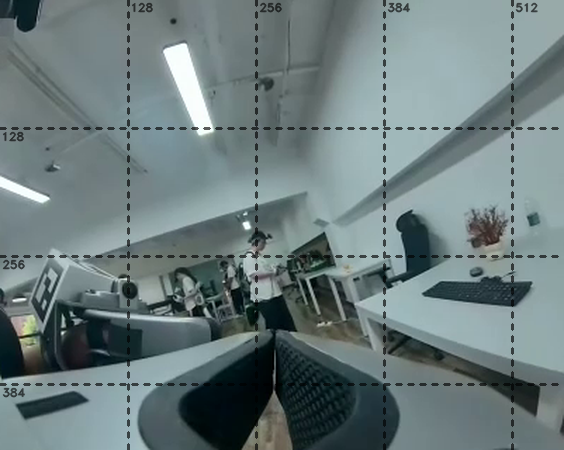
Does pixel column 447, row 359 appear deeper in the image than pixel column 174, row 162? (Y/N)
N
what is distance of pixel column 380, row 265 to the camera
2.29m
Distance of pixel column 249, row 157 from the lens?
3.51m
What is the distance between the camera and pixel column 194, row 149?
3.18m
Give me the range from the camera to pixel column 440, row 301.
0.66m
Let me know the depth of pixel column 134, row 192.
3.20m
